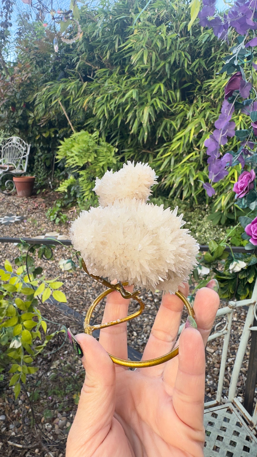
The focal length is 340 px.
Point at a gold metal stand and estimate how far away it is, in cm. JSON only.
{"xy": [126, 319], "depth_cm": 26.6}
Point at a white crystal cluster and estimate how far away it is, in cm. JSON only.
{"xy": [134, 233], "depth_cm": 20.3}
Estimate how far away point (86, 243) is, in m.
0.205
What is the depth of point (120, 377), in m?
0.294
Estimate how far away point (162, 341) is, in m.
0.307
